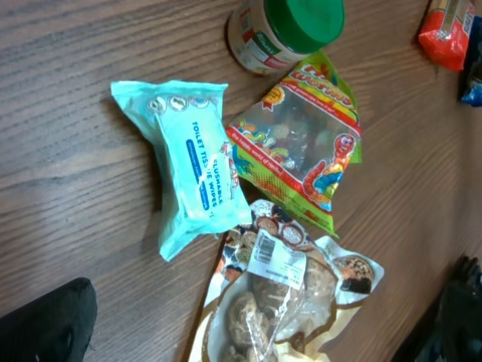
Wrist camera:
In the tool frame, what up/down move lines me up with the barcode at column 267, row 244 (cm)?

Shift 10.1 centimeters down.

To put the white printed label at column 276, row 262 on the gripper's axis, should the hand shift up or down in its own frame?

Move the gripper down.

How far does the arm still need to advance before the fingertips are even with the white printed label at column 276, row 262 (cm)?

I'd say 14.6 centimeters.

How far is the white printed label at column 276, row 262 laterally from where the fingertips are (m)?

From here, 0.012 meters to the right.

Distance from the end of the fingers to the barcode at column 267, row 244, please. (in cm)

About 18.8 centimeters from the barcode at column 267, row 244.

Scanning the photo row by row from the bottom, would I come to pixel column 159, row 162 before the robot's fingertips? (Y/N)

N.

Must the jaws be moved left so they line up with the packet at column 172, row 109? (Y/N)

Y

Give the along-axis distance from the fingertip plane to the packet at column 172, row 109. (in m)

0.148 meters from the fingertips.

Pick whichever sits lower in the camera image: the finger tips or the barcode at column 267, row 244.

In the camera image, the finger tips appear lower than the barcode at column 267, row 244.

